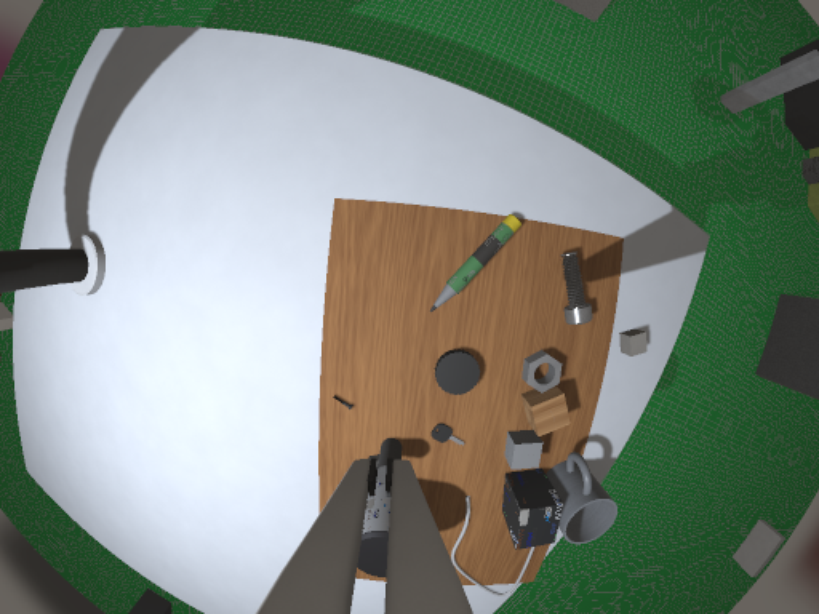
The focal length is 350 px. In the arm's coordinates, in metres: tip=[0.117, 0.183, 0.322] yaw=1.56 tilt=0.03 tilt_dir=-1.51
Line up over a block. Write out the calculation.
Block: at (546, 410)
Going straight down, the gripper lands at: (402, 339)
Gap right in the image: about 0.151 m
Gap up in the image: about -0.070 m
Image right, in the arm's axes = (cos(yaw), sin(yaw)) = (cos(1.56), sin(1.56)) = (0.011, 1.000)
Image up, in the arm's axes = (-sin(yaw), cos(yaw)) = (-1.000, 0.011)
Move = gap right * image right + gap up * image up = 0.151 * (0.011, 1.000) + (-0.070) * (-1.000, 0.011) = (0.072, 0.150) m
New position = tip + move = (0.117, 0.183) + (0.072, 0.150) = (0.189, 0.333) m
Length of the move = sqrt(0.072^2 + 0.150^2) = 0.166 m
Lined up already (within 0.02 m)? 0.166 >= 0.02, so no
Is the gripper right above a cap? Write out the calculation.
Cap: at (456, 371)
Going straight down, the gripper lands at: (402, 339)
Gap right in the image: about 0.056 m
Gap up in the image: about -0.032 m
Image right, in the arm's axes = (cos(yaw), sin(yaw)) = (cos(1.56), sin(1.56)) = (0.011, 1.000)
Image up, in the arm's axes = (-sin(yaw), cos(yaw)) = (-1.000, 0.011)
Move = gap right * image right + gap up * image up = 0.056 * (0.011, 1.000) + (-0.032) * (-1.000, 0.011) = (0.033, 0.056) m
New position = tip + move = (0.117, 0.183) + (0.033, 0.056) = (0.150, 0.239) m
Length of the move = sqrt(0.033^2 + 0.056^2) = 0.065 m
Lined up (within 0.02 m)? 0.065 >= 0.02, so no
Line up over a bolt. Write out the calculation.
Bolt: at (575, 295)
Going straight down, the gripper lands at: (402, 339)
Gap right in the image: about 0.182 m
Gap up in the image: about 0.050 m
Image right, in the arm's axes = (cos(yaw), sin(yaw)) = (cos(1.56), sin(1.56)) = (0.011, 1.000)
Image up, in the arm's axes = (-sin(yaw), cos(yaw)) = (-1.000, 0.011)
Move = gap right * image right + gap up * image up = 0.182 * (0.011, 1.000) + 0.050 * (-1.000, 0.011) = (-0.048, 0.183) m
New position = tip + move = (0.117, 0.183) + (-0.048, 0.183) = (0.069, 0.366) m
Length of the move = sqrt((-0.048)^2 + 0.183^2) = 0.189 m
Lined up already (within 0.02 m)? 0.189 >= 0.02, so no
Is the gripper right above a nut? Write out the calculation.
Nut: at (551, 374)
Going straight down, the gripper lands at: (402, 339)
Gap right in the image: about 0.164 m
Gap up in the image: about -0.040 m
Image right, in the arm's axes = (cos(yaw), sin(yaw)) = (cos(1.56), sin(1.56)) = (0.011, 1.000)
Image up, in the arm's axes = (-sin(yaw), cos(yaw)) = (-1.000, 0.011)
Move = gap right * image right + gap up * image up = 0.164 * (0.011, 1.000) + (-0.040) * (-1.000, 0.011) = (0.042, 0.164) m
New position = tip + move = (0.117, 0.183) + (0.042, 0.164) = (0.159, 0.347) m
Length of the move = sqrt(0.042^2 + 0.164^2) = 0.169 m
Lined up (within 0.02 m)? 0.169 >= 0.02, so no
